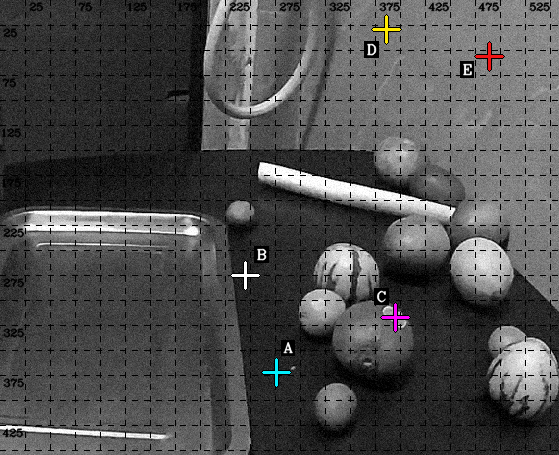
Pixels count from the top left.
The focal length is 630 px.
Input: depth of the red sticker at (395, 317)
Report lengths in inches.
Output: Around 16.1in
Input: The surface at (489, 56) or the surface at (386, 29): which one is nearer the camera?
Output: The surface at (489, 56)
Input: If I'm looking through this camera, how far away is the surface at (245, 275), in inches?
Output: Around 20.3in
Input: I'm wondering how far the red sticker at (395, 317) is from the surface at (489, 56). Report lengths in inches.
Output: Around 14.1in
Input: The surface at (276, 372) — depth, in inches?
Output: Around 16.3in
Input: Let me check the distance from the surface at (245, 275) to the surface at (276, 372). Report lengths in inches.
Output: Around 4.7in
